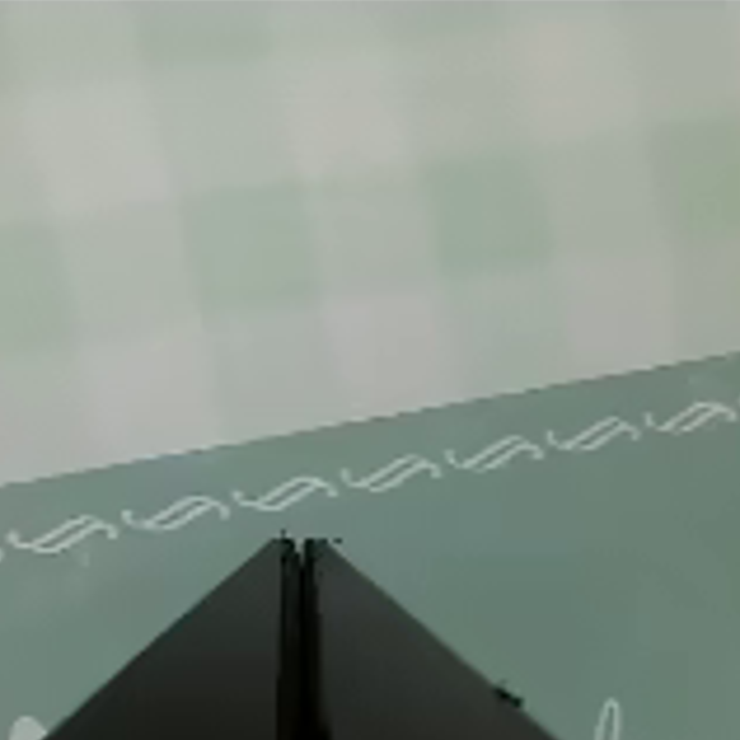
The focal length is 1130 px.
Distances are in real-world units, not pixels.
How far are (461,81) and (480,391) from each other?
0.100 metres

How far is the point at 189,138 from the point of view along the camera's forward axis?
34.9cm

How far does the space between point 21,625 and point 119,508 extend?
46 millimetres

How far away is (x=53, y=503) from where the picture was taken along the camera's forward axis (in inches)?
13.28

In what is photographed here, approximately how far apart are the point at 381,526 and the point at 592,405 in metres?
0.081

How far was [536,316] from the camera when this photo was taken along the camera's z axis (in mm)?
372

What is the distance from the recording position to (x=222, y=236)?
351 mm

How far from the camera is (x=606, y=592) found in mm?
374

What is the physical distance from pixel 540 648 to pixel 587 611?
0.066 ft

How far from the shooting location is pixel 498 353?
369 millimetres

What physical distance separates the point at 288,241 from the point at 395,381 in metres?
0.056

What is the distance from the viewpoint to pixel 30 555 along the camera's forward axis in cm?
33.5

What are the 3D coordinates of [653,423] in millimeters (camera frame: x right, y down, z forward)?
(94, 18, 380)

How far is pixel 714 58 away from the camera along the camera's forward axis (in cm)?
38.9

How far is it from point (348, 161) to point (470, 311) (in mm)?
62

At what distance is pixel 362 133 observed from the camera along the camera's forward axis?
0.362 meters

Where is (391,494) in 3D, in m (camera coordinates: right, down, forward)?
(0.007, 0.040, 0.360)

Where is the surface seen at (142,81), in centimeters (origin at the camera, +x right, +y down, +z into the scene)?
(-7.0, -8.9, 34.7)
